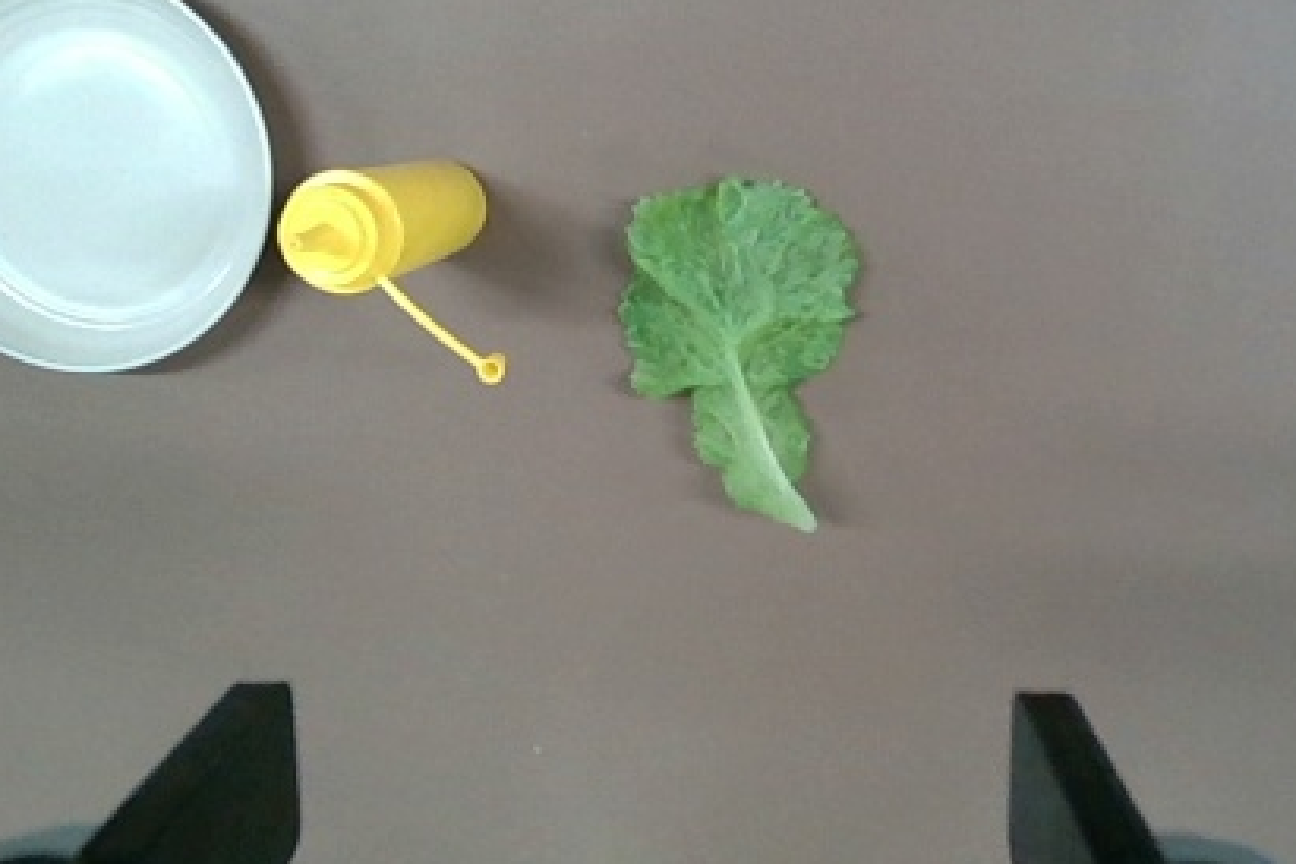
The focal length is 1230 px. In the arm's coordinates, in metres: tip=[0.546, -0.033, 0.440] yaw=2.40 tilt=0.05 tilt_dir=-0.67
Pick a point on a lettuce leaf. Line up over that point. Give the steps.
Lettuce leaf: at (733, 310)
Spot straight below the gripper: (757, 295)
Gap right in the picture: about -0.012 m
Gap up in the picture: about -0.007 m
Picture right, in the arm's axes = (cos(yaw), sin(yaw)) = (cos(2.40), sin(2.40)) = (-0.737, 0.675)
Picture up, in the arm's axes = (-sin(yaw), cos(yaw)) = (-0.675, -0.737)
Move = gap right * picture right + gap up * picture up = -0.012 * (-0.737, 0.675) + (-0.007) * (-0.675, -0.737) = (0.014, -0.003) m
New position = tip + move = (0.546, -0.033) + (0.014, -0.003) = (0.560, -0.036) m
Length of the move = sqrt(0.014^2 + (-0.003)^2) = 0.014 m
Lined up already (within 0.02 m)? 0.014 < 0.02, so yes
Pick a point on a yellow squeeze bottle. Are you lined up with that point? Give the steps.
Yellow squeeze bottle: at (364, 225)
Spot straight below the gripper: (757, 295)
Gap right in the picture: about -0.147 m
Gap up in the picture: about 0.045 m
Picture right, in the arm's axes = (cos(yaw), sin(yaw)) = (cos(2.40), sin(2.40)) = (-0.737, 0.675)
Picture up, in the arm's axes = (-sin(yaw), cos(yaw)) = (-0.675, -0.737)
Move = gap right * picture right + gap up * picture up = -0.147 * (-0.737, 0.675) + 0.045 * (-0.675, -0.737) = (0.078, -0.132) m
New position = tip + move = (0.546, -0.033) + (0.078, -0.132) = (0.624, -0.165) m
Length of the move = sqrt(0.078^2 + (-0.132)^2) = 0.153 m
Lined up (within 0.02 m)? 0.153 >= 0.02, so no
